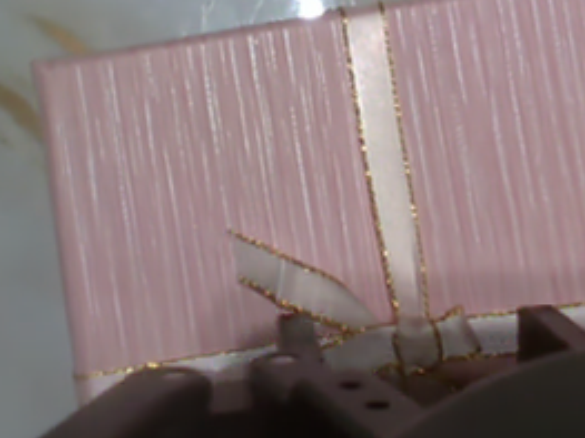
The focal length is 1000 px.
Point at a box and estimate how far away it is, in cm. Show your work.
Pixel: (401, 167)
Edge pixels: (384, 5), (434, 371)
Size in pixels = sqrt((434 - 384)^2 + (371 - 5)^2) = 369 px
Actual size ≈ 7.8 cm
Distance = focal length * actual size / size in pixels = 1000 * 7.8 / 369 = 21.1 cm
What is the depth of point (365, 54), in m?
0.217
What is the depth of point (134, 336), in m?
0.213
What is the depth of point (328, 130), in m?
0.216
